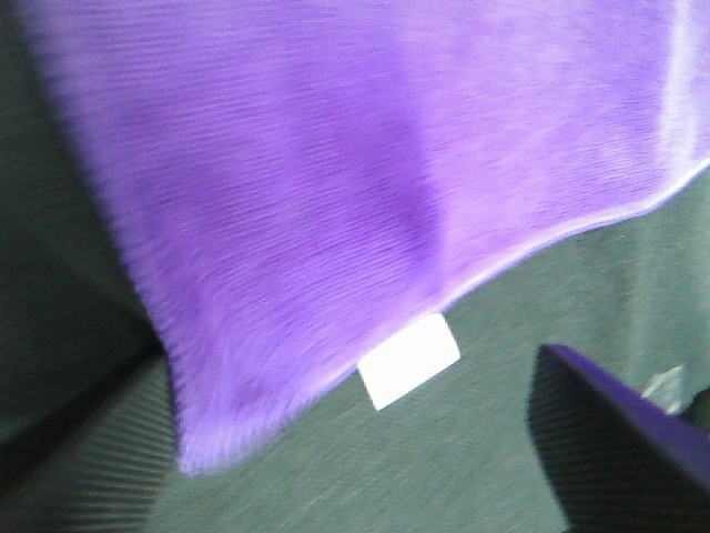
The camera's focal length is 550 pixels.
The range from the camera to the point at column 255, row 379 is 130mm.
The range from the camera to the point at column 403, row 124 is 130mm.
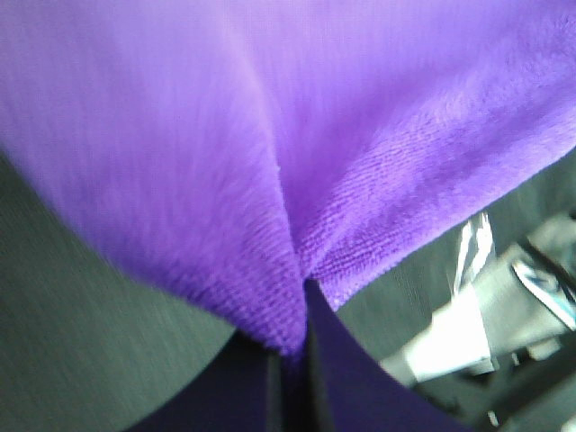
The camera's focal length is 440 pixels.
The range from the camera to the point at column 509, row 317 is 339mm.
The range from the camera to the point at column 102, row 354 is 197mm.
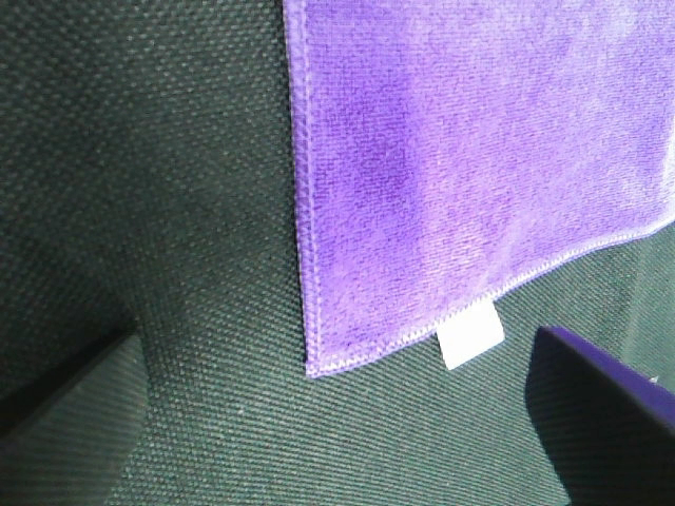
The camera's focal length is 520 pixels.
The range from the camera to the point at column 614, row 136 is 209mm.
The range from the camera to the point at column 277, row 74 is 121mm.
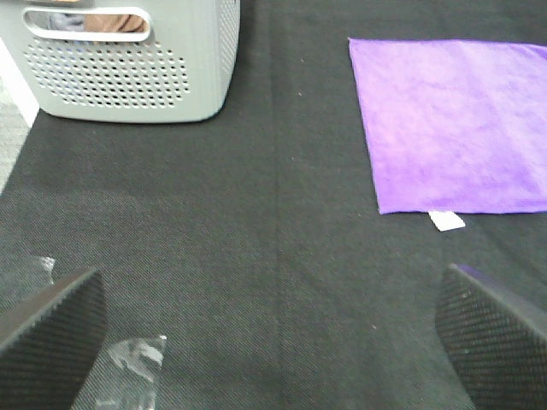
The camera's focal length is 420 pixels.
The range from the camera to the point at column 264, row 331 is 289mm.
The range from the camera to the point at column 40, row 301 is 94mm.
